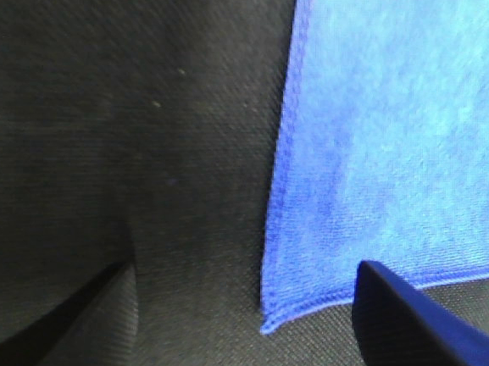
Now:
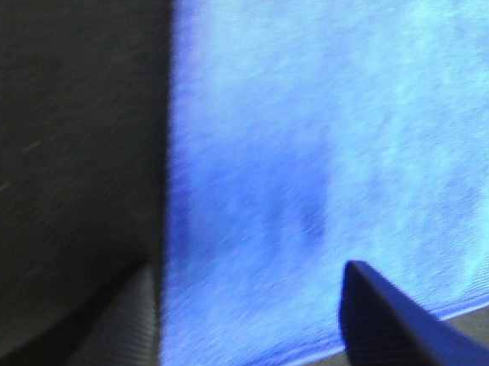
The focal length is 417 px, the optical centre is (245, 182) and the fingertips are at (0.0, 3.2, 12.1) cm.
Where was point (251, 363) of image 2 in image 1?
[332, 291]
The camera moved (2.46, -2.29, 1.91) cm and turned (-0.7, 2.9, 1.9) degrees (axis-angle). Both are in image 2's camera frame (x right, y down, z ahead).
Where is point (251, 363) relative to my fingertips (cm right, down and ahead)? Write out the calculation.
In image 1: (332, 291)
Lens distortion: small
Corrected for the turn = (332, 291) rotated by (0.7, -2.9, -1.9) degrees = (313, 282)
Parallax in y = 282 - 363 = -81 px
Pixels from centre = 282 - 182 = 100 px
Depth = (focal length * move down - pixels from centre * move ahead) / parallax = (417 * (-2.29) - 100 * 1.91) / (-81) = (-954.93 - 191) / (-81) = -1145.93 / (-81) = 14.1 cm
Right of the camera = (x - centre x) * depth / focal length = (251 - 245) * 14.1 / 417 = 0.2 cm
Down from the camera = (y - centre y) * depth / focal length = (363 - 182) * 14.1 / 417 = 6.1 cm
From the fingertips = (right, down, depth) - fingertips = (0.2, 6.1, 14.1) - (0.0, 3.2, 12.1) = (0.2, 2.9, 2.0) cm
If I closed now, would that point be between the fingertips? no
